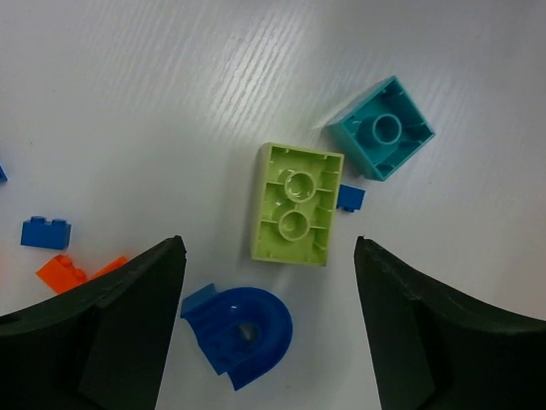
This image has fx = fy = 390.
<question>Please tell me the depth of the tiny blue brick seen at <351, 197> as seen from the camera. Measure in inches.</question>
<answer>7.0 inches</answer>
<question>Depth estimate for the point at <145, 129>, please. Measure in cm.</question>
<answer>16.7 centimeters</answer>
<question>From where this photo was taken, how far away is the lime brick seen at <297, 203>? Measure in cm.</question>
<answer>16.2 centimeters</answer>
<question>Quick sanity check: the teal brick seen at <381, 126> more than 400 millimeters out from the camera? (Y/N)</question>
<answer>N</answer>
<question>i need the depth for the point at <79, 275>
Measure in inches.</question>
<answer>6.5 inches</answer>
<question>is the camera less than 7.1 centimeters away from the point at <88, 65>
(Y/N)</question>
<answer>N</answer>
